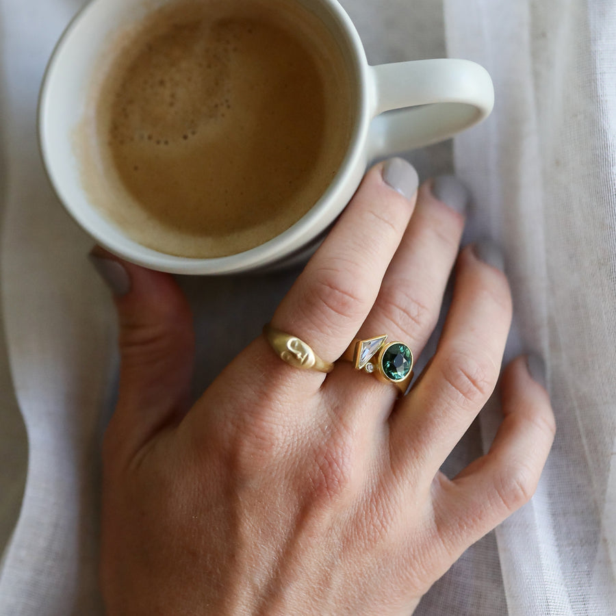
Question: Longest visible extent of the gold cameo ring at pixel (295,351)?
Answer: 0.021 m

Question: Does the green oval gemstone at pixel (397,361) measure less than 0.02 m from side to side? Write 1 for yes and 0 for no.
Answer: 1

